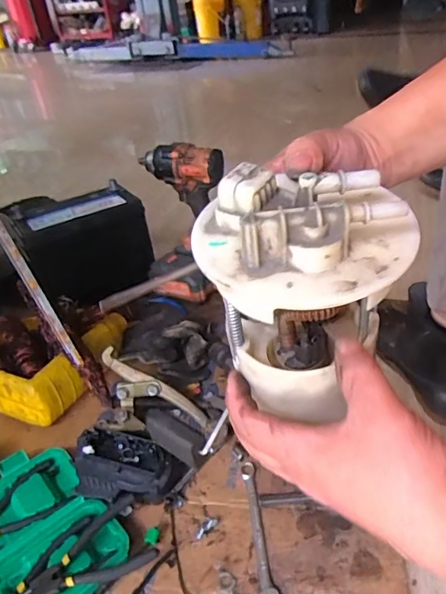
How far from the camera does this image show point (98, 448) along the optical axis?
1.993ft

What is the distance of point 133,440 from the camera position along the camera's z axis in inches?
23.69

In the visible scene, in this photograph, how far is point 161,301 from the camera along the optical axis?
3.311 ft

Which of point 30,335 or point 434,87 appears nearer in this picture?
point 434,87

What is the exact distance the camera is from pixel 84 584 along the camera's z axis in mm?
502

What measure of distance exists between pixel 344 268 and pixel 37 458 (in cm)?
58.3

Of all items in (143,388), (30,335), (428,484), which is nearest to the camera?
(428,484)

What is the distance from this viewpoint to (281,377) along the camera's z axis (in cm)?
28.2

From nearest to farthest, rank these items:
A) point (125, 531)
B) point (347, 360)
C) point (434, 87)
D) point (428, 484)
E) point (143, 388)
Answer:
point (428, 484), point (347, 360), point (434, 87), point (125, 531), point (143, 388)

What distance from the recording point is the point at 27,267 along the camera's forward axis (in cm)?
65.6

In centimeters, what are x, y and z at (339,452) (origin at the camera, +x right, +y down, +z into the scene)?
(5.8, 7.7, 23.0)

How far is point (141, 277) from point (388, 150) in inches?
28.39

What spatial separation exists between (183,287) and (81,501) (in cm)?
49.3

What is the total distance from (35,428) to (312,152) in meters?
0.630

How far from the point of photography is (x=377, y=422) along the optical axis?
225 millimetres

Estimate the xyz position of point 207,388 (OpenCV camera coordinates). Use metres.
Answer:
(-0.024, 0.146, 0.757)

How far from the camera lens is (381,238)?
24.1 centimetres

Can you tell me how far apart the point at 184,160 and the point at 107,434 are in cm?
53.4

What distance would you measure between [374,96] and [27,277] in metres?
0.892

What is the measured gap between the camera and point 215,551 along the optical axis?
0.547m

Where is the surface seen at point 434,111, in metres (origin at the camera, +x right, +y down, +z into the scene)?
(0.157, -0.138, 0.342)

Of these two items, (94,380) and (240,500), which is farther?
(94,380)

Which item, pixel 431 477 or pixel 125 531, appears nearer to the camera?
pixel 431 477
